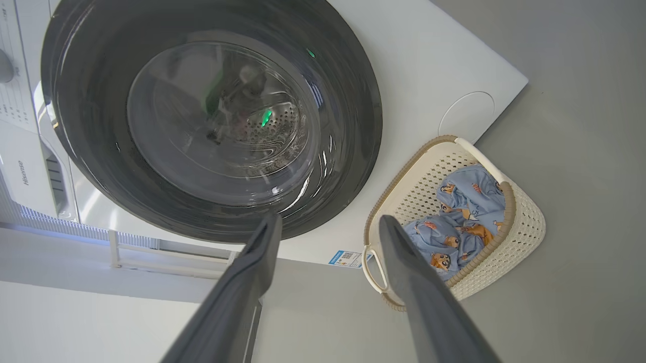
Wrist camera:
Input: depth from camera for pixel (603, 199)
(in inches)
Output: Approx. 12.5 in.
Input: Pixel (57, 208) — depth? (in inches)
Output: Approx. 18.0 in.
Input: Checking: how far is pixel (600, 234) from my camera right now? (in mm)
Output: Approx. 311 mm.
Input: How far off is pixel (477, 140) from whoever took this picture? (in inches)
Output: Approx. 20.4 in.
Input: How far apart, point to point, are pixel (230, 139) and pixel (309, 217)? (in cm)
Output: Approx. 21.2 cm.
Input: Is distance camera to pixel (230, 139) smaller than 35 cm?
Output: No.
